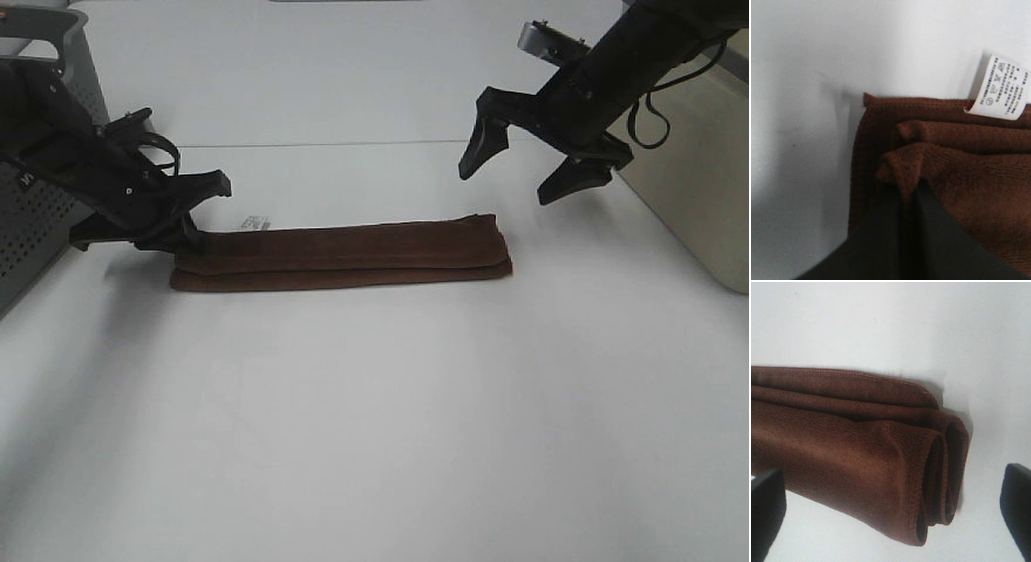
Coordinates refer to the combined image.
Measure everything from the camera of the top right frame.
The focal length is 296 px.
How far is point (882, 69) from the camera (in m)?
0.13
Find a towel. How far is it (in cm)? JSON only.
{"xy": [1003, 171], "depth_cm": 12.9}
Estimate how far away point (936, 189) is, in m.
0.12
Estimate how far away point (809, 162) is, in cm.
11.9
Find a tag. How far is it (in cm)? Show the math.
Pixel: (998, 88)
Edges: (993, 117), (1014, 64)
Span in the image = √((1014 − 993)² + (117 − 64)²) = 57 px
Real span ≈ 2.7 cm
Distance from the camera = focal length × real span / span in the image = 296 × 2.7 / 57 = 14.0 cm
